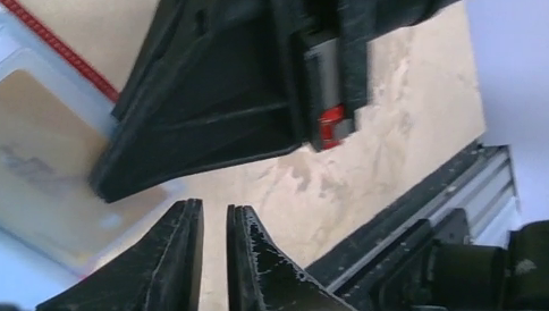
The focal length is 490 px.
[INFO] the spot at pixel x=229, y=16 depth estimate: 14 centimetres.
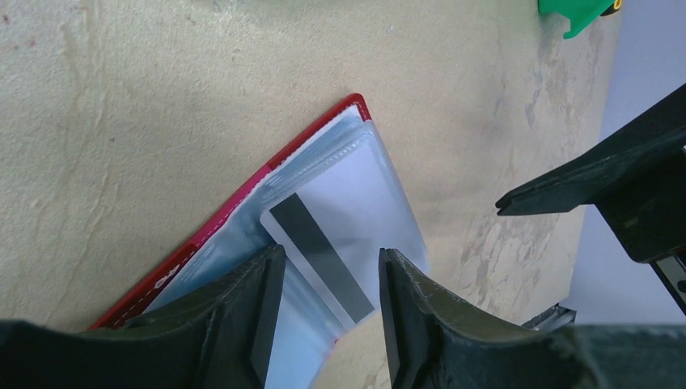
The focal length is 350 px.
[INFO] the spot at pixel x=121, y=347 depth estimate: 4 centimetres.
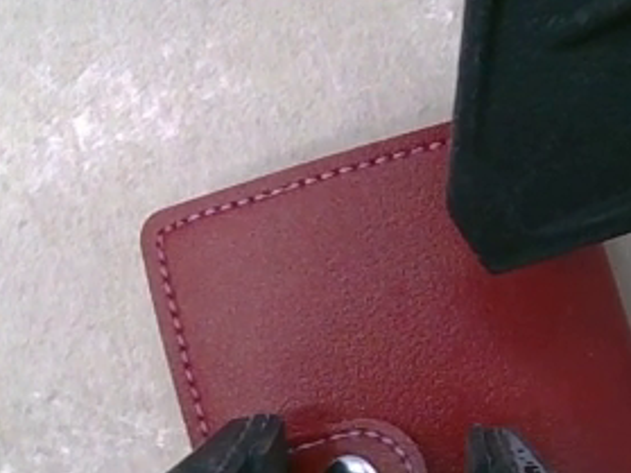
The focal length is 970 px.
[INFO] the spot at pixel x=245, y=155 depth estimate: 19 centimetres.
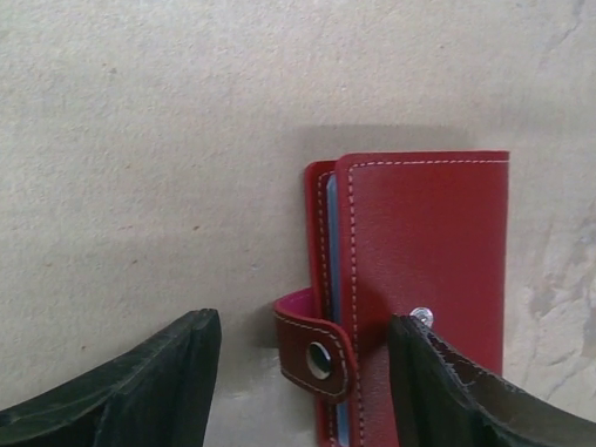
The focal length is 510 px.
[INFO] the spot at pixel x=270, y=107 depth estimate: 16 centimetres.
